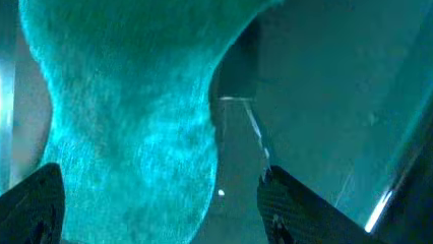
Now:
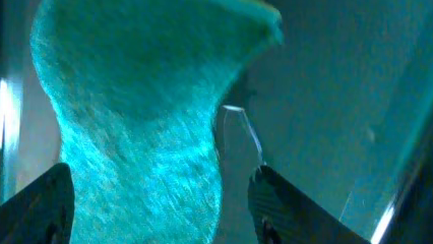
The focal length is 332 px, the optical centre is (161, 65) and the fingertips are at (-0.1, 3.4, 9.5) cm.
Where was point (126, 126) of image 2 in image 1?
[118, 93]
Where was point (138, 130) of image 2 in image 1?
[131, 97]
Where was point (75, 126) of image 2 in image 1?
[66, 94]
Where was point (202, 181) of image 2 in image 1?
[197, 154]
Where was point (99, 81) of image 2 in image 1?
[89, 45]
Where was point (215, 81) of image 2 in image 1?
[214, 47]
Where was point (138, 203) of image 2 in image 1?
[130, 173]
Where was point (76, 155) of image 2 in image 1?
[67, 122]
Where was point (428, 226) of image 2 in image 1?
[425, 210]
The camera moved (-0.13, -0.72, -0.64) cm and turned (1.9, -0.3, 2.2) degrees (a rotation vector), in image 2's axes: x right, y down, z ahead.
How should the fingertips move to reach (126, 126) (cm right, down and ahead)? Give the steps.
Match in image 1: (118, 93)
Lens distortion: small
Without the rotation = (118, 93) rotated by (-1.9, 0.3, -2.2) degrees = (121, 106)
Parallax in y = 106 - 126 = -20 px
Pixels from centre = 106 - 65 = 41 px
Depth = (focal length · move down - pixels from centre · move ahead) / parallax = (332 · (-0.72) - 41 · (-0.64)) / (-20) = (-239.04 - (-26.24)) / (-20) = -212.8 / (-20) = 10.6 cm
Right of the camera = (x - centre x) · depth / focal length = (126 - 161) · 10.6 / 332 = -1.1 cm
Down from the camera = (y - centre y) · depth / focal length = (126 - 65) · 10.6 / 332 = 1.9 cm
From the fingertips = (right, down, depth) - fingertips = (-1.1, 1.9, 10.6) - (-0.1, 3.4, 9.5) = (-1.0, -1.5, 1.1) cm
Would the fingertips close on that exact spot? no
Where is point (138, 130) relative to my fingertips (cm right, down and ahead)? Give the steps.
Match in image 1: (131, 97)
Lens distortion: small
Without the rotation = (131, 97) rotated by (-1.9, 0.3, -2.2) degrees = (134, 109)
Parallax in y = 109 - 130 = -21 px
Pixels from centre = 109 - 65 = 44 px
Depth = (focal length · move down - pixels from centre · move ahead) / parallax = (332 · (-0.72) - 44 · (-0.64)) / (-21) = (-239.04 - (-28.16)) / (-21) = -210.88 / (-21) = 10.0 cm
Right of the camera = (x - centre x) · depth / focal length = (138 - 161) · 10.0 / 332 = -0.7 cm
Down from the camera = (y - centre y) · depth / focal length = (130 - 65) · 10.0 / 332 = 2.0 cm
From the fingertips = (right, down, depth) - fingertips = (-0.7, 2.0, 10.0) - (-0.1, 3.4, 9.5) = (-0.6, -1.4, 0.5) cm
Would the fingertips close on that exact spot? maybe
